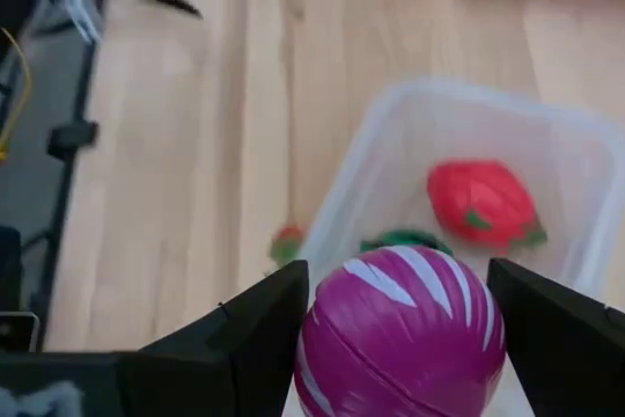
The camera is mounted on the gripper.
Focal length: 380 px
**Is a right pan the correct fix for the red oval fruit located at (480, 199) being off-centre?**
yes

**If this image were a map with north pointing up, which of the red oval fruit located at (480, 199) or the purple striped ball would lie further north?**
the red oval fruit

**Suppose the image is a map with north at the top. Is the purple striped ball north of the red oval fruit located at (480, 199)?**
no

